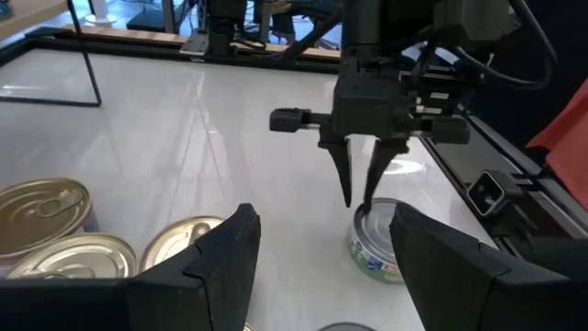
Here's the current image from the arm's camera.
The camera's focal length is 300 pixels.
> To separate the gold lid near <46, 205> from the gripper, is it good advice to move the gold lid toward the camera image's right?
no
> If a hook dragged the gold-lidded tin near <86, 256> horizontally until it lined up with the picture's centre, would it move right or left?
right
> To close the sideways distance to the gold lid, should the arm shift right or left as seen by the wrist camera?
left
